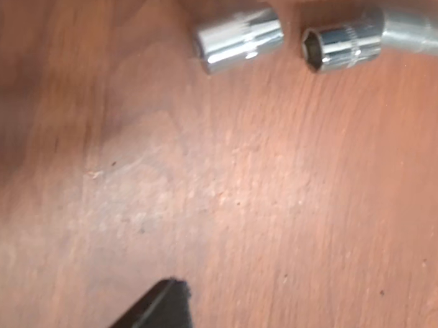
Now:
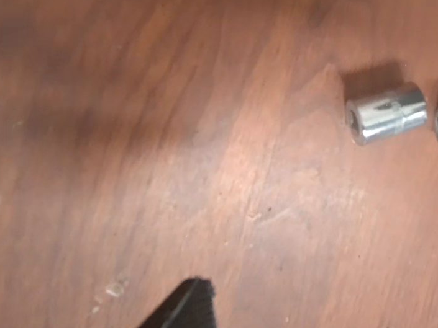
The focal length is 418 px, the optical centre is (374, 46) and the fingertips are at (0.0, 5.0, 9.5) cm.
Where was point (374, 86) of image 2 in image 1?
[221, 9]
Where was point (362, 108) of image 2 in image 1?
[205, 33]
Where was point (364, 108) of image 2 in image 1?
[207, 32]
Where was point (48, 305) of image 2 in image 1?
out of view
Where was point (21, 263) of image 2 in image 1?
out of view
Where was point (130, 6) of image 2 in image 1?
out of view
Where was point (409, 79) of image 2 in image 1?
[262, 0]
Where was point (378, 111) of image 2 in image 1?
[224, 33]
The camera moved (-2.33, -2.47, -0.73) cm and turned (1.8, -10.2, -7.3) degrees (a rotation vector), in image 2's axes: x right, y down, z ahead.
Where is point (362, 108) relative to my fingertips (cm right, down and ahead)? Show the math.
Match in image 1: (205, 33)
Lens distortion: small
Corrected for the turn = (205, 33) rotated by (-1.8, 10.2, 7.3) degrees = (289, 31)
Shift in y = 31 − 108 = -77 px
Pixels from centre = 31 − 46 = -15 px
Depth = (focal length × move down − pixels from centre × move ahead) / shift = (418 × (-2.47) − (-15) × (-0.73)) / (-77) = (-1032.46 − 10.95) / (-77) = -1043.41 / (-77) = 13.6 cm
Right of the camera = (x − centre x) × depth / focal length = (362 − 374) × 13.6 / 418 = -0.4 cm
Down from the camera = (y − centre y) × depth / focal length = (108 − 46) × 13.6 / 418 = 2.0 cm
From the fingertips = (right, down, depth) − fingertips = (-0.4, 2.0, 13.6) − (0.0, 5.0, 9.5) = (-0.4, -3.0, 4.1) cm
If I closed now, would that point be between the fingertips? no
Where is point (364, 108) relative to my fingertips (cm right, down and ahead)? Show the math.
Match in image 1: (207, 32)
Lens distortion: small, but non-square pixels can throw off triangulation
Depth ≈ 13.9 cm
Right of the camera ≈ -0.3 cm
Down from the camera ≈ 1.9 cm
From the fingertips = (right, down, depth) − fingertips = (-0.3, 1.9, 13.9) − (0.0, 5.0, 9.5) = (-0.3, -3.1, 4.4) cm
If I closed now, would that point be between the fingertips? no
